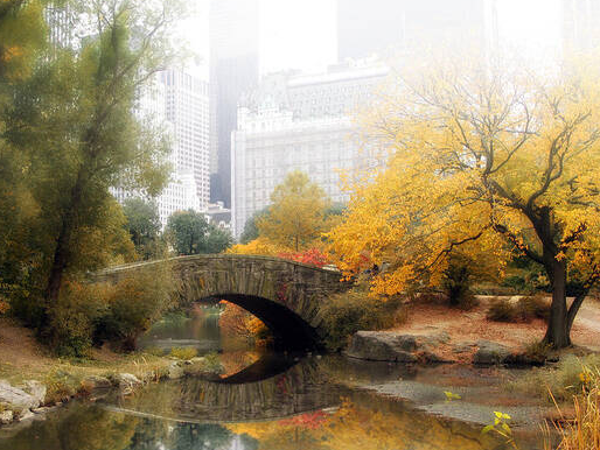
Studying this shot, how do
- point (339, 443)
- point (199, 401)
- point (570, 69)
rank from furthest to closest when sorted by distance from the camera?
point (570, 69) → point (199, 401) → point (339, 443)

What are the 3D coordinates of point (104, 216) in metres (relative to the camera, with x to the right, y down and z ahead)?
(-4.61, -0.21, 15.62)

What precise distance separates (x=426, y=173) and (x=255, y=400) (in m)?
6.32

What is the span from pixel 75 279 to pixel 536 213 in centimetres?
1080

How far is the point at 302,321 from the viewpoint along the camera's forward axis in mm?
21232

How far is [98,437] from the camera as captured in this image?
8.45 meters

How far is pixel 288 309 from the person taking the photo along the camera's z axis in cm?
2070

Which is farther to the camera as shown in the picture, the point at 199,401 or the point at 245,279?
the point at 245,279

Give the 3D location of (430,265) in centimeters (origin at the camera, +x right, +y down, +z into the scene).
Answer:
(319, 99, 1638)

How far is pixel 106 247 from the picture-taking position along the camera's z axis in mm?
16255

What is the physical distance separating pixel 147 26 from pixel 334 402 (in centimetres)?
1002

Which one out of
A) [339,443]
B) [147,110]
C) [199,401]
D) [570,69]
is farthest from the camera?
[147,110]

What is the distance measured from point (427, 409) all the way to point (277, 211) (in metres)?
30.3

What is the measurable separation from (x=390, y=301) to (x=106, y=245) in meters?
8.71

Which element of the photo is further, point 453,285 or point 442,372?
point 453,285

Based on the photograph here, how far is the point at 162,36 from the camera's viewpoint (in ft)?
52.5

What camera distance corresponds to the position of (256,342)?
87.3 ft

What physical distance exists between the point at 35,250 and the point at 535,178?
11459 millimetres

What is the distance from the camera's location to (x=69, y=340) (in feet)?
48.2

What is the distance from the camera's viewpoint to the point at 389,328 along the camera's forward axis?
19462 mm

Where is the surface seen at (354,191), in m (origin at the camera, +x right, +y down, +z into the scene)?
(1.47, -0.90, 18.11)

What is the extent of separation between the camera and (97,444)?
8.05 metres

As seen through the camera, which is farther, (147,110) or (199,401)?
(147,110)
